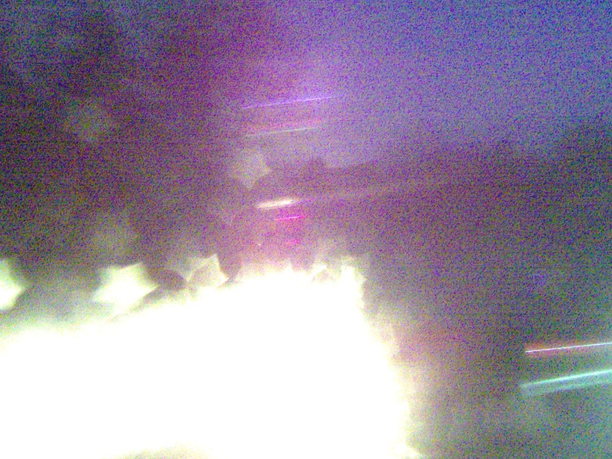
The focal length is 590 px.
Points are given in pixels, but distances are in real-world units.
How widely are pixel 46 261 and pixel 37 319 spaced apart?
2707mm

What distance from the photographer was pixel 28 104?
4.51ft

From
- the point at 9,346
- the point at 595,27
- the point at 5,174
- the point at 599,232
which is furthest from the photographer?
the point at 599,232

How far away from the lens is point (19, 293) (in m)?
13.8

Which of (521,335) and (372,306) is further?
(372,306)

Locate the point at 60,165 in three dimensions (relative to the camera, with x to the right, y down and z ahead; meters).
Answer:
(-7.10, -1.76, 16.94)

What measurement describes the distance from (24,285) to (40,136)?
648 cm

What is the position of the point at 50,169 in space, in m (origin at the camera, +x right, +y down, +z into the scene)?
(-6.90, -1.53, 15.78)

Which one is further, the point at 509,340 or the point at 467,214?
the point at 467,214

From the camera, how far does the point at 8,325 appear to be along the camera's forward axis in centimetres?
1224

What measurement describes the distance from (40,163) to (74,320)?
5.72 m

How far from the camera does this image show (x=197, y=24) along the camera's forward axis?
1281 mm

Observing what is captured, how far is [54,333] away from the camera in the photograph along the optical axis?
1086cm

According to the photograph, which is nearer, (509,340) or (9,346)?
(509,340)

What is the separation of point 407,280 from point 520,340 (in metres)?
1.51

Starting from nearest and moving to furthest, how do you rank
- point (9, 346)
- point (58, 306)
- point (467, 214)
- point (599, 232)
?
1. point (9, 346)
2. point (58, 306)
3. point (599, 232)
4. point (467, 214)

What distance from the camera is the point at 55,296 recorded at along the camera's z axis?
1429 centimetres

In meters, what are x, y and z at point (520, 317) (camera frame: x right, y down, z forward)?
(1.74, 0.70, 4.78)

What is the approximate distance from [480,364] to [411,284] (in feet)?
5.33

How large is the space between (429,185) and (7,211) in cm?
4667

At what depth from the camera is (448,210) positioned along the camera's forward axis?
56255 mm

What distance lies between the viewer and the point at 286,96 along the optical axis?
50.4 inches

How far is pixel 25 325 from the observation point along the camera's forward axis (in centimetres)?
1233
